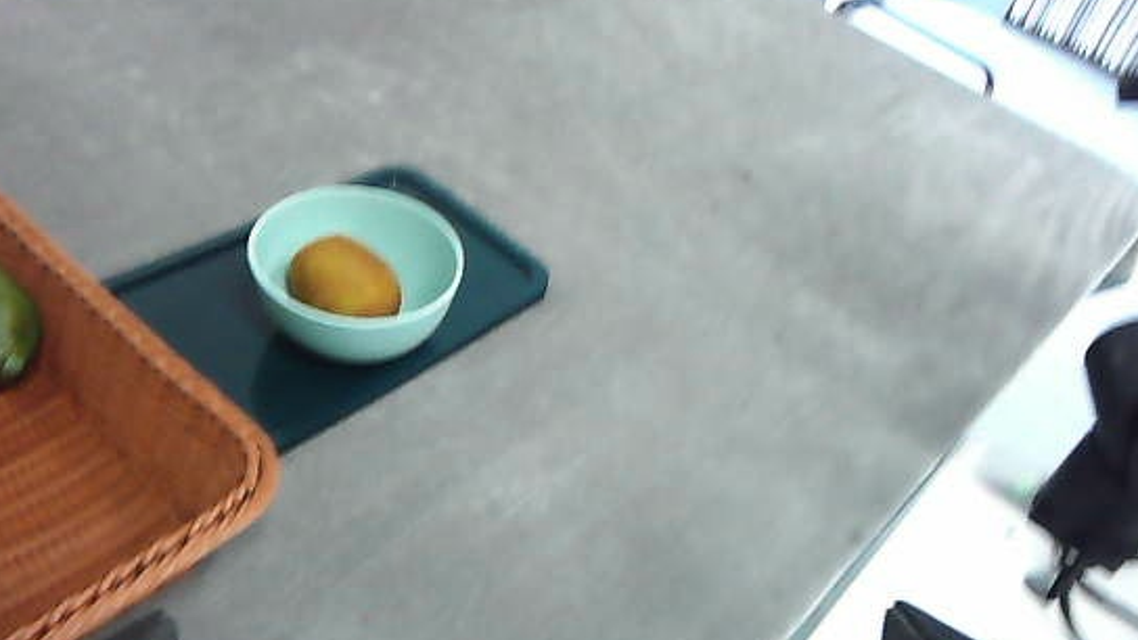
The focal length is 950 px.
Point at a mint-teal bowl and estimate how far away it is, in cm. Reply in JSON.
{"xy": [404, 231], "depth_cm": 58.8}
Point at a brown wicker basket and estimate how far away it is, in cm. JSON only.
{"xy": [74, 486], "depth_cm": 46.2}
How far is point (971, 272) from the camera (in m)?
0.750
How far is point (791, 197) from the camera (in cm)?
77.8
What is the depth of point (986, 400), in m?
0.645
